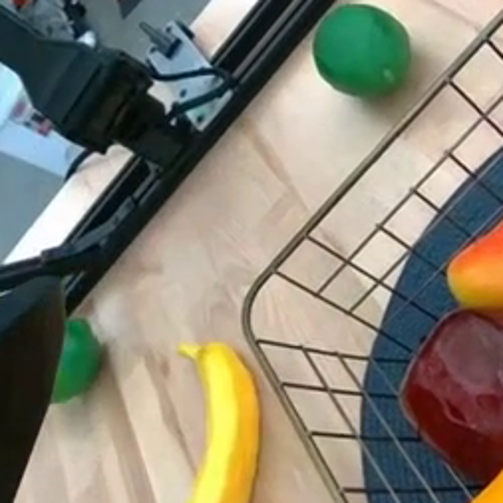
(1) If the green fruit at x=362, y=50 were slid to the green lime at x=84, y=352, which way would it move in the image, down or up?
A: down
B: up
Solution: A
(2) When the green fruit at x=362, y=50 is moved to the green lime, does it go right or left in the photo?
A: left
B: right
Solution: A
(3) Fingers open to 4 centimeters. Is the green fruit at x=362, y=50 narrow enough for them?
A: Yes
B: No
Solution: B
